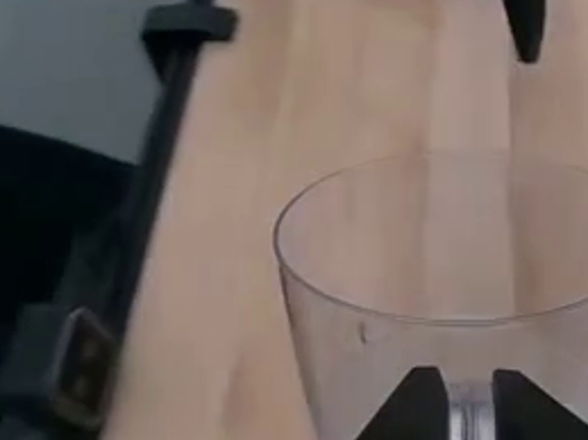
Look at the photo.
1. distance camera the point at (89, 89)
Approx. 54.2 cm
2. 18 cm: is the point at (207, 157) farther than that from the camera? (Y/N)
Y
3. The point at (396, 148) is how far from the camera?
Approx. 42.5 cm
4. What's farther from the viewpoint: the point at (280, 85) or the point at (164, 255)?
The point at (280, 85)
